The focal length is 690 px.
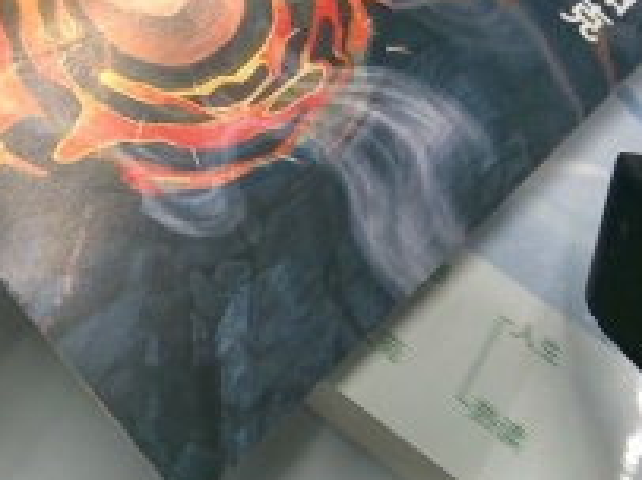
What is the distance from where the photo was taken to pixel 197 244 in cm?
9.2

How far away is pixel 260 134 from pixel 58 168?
30 mm

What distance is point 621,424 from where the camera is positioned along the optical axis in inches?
4.49

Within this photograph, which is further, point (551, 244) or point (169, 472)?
point (551, 244)

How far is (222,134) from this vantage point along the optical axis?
101mm

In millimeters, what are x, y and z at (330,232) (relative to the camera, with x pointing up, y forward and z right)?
(1, 102, 1)

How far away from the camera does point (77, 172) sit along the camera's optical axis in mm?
93

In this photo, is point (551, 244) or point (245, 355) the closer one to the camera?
point (245, 355)

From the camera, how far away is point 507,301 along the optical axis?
0.116m

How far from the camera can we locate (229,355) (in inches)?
3.67

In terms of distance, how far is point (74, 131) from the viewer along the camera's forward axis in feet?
0.311

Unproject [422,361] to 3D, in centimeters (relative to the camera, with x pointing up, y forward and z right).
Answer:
(-1.8, 10.9, 1.5)

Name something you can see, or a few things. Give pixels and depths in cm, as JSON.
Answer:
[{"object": "dark lava-patterned magazine", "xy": [191, 96], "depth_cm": 10.1}]

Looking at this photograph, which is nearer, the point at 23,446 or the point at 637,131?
the point at 23,446

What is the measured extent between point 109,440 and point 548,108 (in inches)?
3.56

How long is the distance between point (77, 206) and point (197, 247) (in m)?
0.018

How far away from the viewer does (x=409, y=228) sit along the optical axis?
0.106 m
